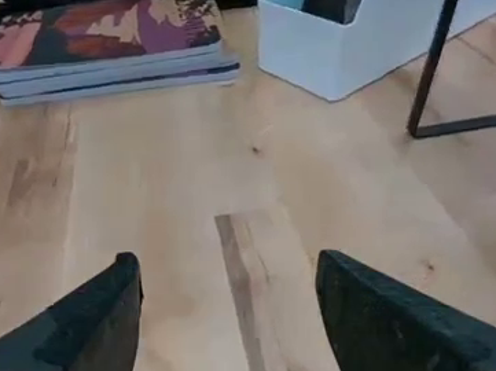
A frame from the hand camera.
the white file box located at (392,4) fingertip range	31.2 cm
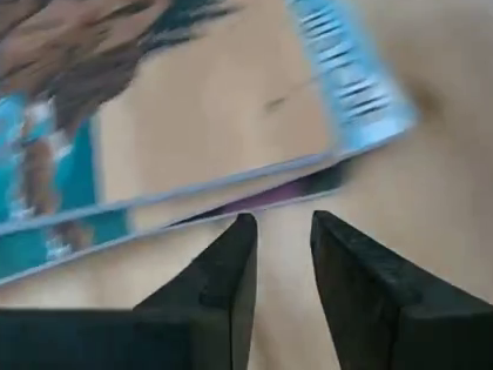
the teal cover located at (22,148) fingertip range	12.8 cm
